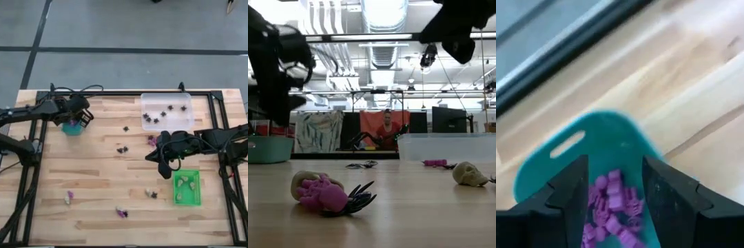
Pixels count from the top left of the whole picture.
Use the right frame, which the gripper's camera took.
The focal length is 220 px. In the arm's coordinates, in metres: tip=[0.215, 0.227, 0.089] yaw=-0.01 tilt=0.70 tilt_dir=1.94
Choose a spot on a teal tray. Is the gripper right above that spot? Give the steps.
Teal tray: pixel (601, 148)
Spot straight below the gripper: (640, 177)
Gap right in the picture ≈ -0.031 m
Gap up in the picture ≈ 0.026 m
Picture right, in the arm's axes = (cos(yaw), sin(yaw)) = (cos(-0.01), sin(-0.01)) = (1.000, -0.010)
Picture up, in the arm's axes = (-sin(yaw), cos(yaw)) = (0.010, 1.000)
Move = gap right * picture right + gap up * picture up = -0.031 * (1.000, -0.010) + 0.026 * (0.010, 1.000) = (-0.031, 0.026) m
New position = tip + move = (0.215, 0.227) + (-0.031, 0.026) = (0.184, 0.253) m
Length of the move = sqrt((-0.031)^2 + 0.026^2) = 0.040 m
Lined up (within 0.02 m)? 0.040 >= 0.02, so no
